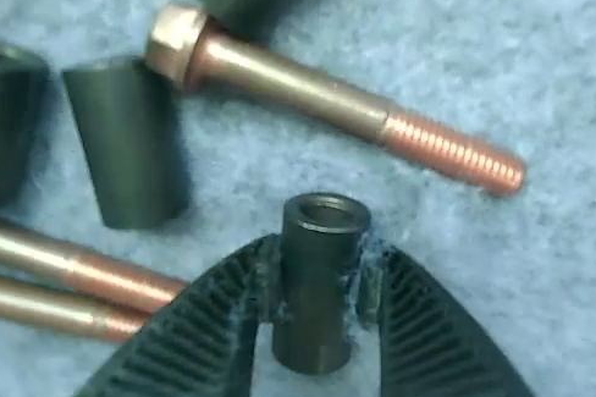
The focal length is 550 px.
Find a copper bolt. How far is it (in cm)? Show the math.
Location: (187, 49)
Endpoints: (151, 32), (501, 194)
Size in pixels = √((501 − 151)² + (194 − 32)²) = 386 px
Physical size ≈ 7.2 cm
Distance from the camera = focal length × physical size ÷ size in pixels = 550 × 7.2 ÷ 386 = 10.3 cm
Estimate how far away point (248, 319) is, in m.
0.102
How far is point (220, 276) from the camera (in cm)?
10.8
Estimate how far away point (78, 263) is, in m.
0.123
